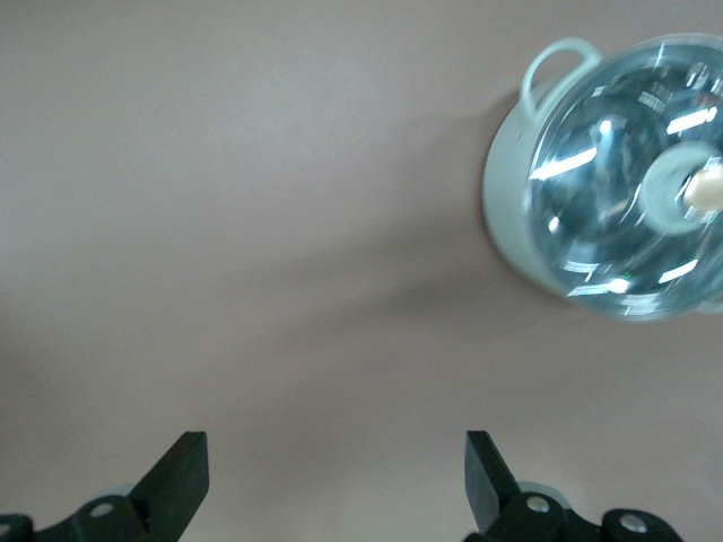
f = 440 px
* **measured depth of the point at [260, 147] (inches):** 19.0
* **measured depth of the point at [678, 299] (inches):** 15.7
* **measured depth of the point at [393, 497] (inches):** 23.5
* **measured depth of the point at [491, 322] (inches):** 21.5
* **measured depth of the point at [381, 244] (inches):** 20.3
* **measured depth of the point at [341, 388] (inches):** 21.9
